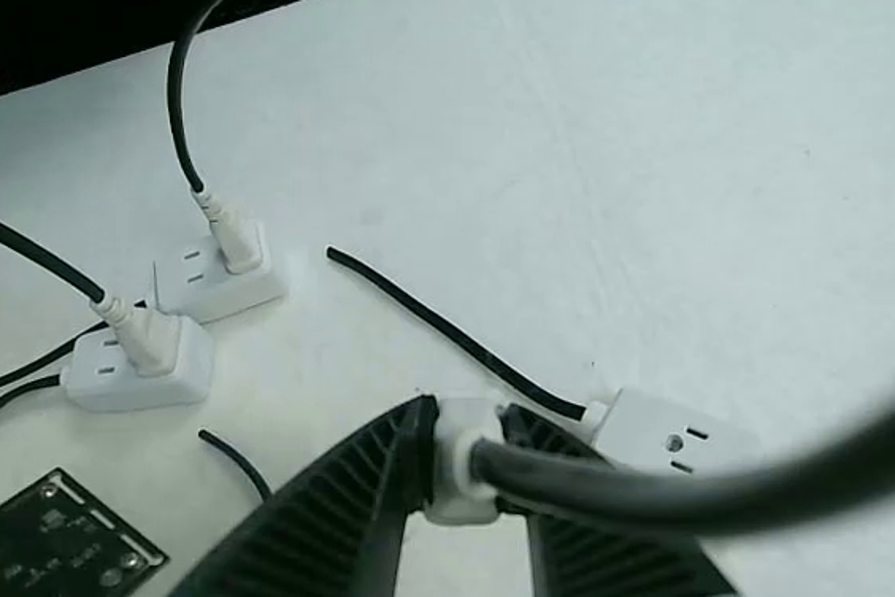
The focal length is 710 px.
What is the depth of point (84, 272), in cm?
31.5
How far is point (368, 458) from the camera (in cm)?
11.5
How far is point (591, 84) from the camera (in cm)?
32.0
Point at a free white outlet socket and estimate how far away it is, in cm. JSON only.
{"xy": [195, 286], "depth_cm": 27.7}
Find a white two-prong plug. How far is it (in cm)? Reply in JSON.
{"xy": [149, 359], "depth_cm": 25.5}
